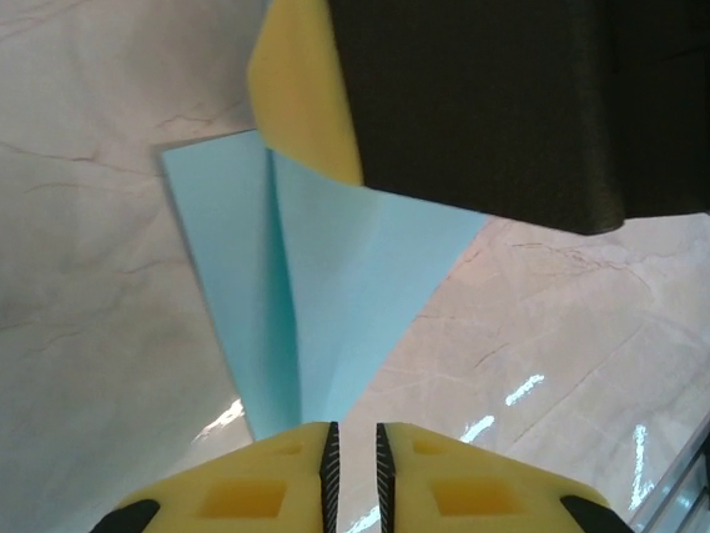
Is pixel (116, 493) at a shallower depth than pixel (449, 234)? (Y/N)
Y
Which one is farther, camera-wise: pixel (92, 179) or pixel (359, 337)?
pixel (359, 337)
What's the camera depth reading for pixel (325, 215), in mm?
122
